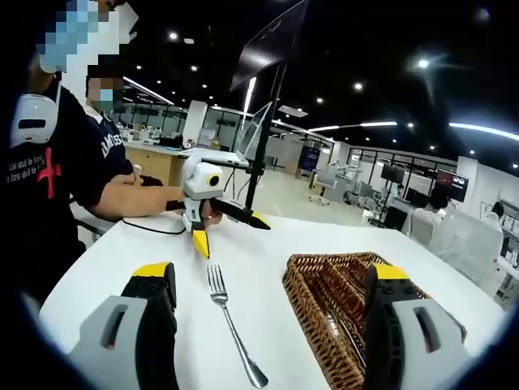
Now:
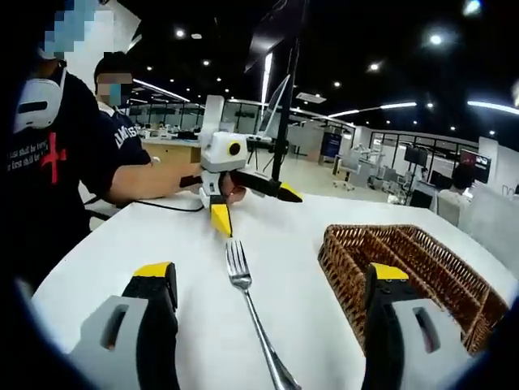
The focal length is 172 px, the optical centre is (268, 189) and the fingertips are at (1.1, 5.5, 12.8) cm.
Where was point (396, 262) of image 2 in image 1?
[347, 287]
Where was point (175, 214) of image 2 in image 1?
[160, 236]
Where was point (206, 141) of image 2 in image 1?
[190, 171]
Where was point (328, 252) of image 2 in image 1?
[289, 277]
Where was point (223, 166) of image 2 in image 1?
[203, 194]
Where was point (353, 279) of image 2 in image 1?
[307, 301]
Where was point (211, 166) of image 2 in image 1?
[193, 194]
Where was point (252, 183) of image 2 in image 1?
[228, 209]
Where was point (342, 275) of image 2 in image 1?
[299, 297]
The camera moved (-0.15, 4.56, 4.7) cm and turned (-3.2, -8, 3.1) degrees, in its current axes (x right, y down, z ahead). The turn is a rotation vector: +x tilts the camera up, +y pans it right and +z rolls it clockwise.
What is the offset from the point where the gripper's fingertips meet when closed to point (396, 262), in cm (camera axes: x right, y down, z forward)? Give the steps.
Match in image 1: (347, 287)
Lens distortion: too large to triangulate
Depth by eye ≈ 16.8 cm
Right of the camera ≈ 17.3 cm
Down from the camera ≈ 9.8 cm
Offset = (right, down, depth) - fingertips = (17.3, 9.8, 16.8) - (1.1, 5.5, 12.8) = (16.2, 4.3, 4.0) cm
Is that point where the fingertips would close? no
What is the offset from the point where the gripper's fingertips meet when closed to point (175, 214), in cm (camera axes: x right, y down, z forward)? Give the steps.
Match in image 1: (160, 236)
Lens distortion: too large to triangulate
Depth by eye ≈ 30.3 cm
Right of the camera ≈ -18.4 cm
Down from the camera ≈ 4.9 cm
Offset = (right, down, depth) - fingertips = (-18.4, 4.9, 30.3) - (1.1, 5.5, 12.8) = (-19.5, -0.6, 17.5) cm
Is that point where the fingertips would close? no
